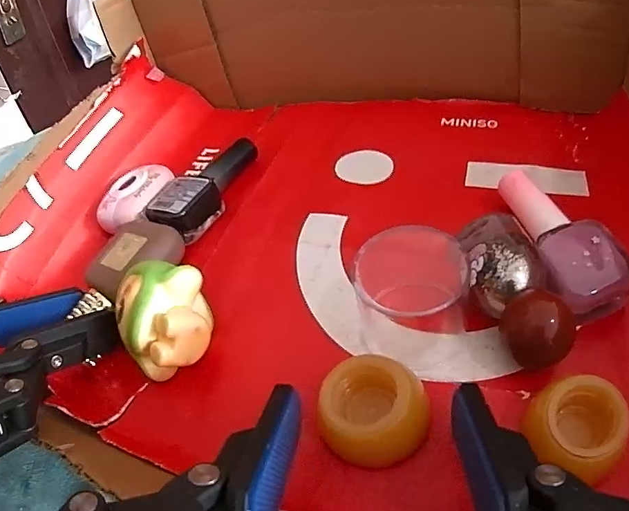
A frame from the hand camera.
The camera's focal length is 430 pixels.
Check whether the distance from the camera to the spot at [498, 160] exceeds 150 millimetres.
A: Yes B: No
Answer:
A: Yes
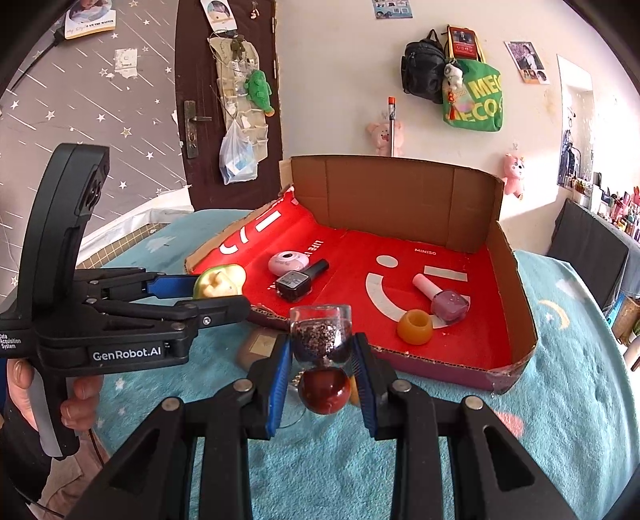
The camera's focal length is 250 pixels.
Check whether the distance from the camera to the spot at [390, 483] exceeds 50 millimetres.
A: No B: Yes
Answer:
B: Yes
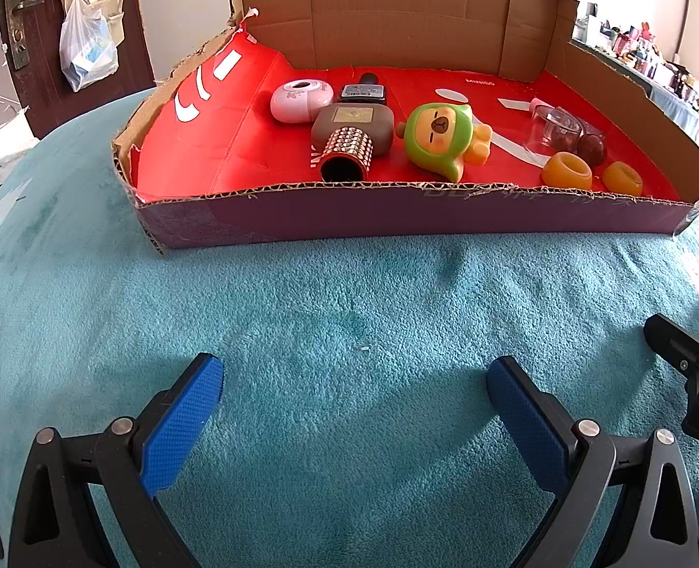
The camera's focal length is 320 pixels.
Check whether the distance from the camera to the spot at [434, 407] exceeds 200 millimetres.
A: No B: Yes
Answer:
A: No
